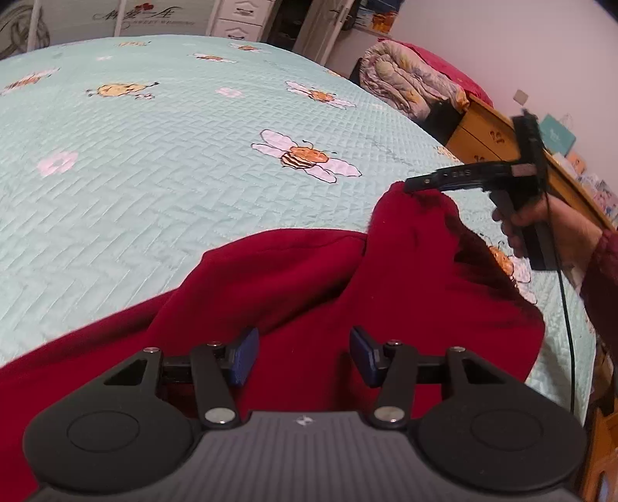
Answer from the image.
Work out which of the point at x=359, y=62 and the point at x=340, y=331 is closer to the camera. point at x=340, y=331
Kindly provide the distance between the point at x=321, y=189 and the point at x=474, y=286. (in centimeters) 21
Please determine how far apart the point at x=340, y=356 and the point at x=333, y=51 are. (in centimeters) 304
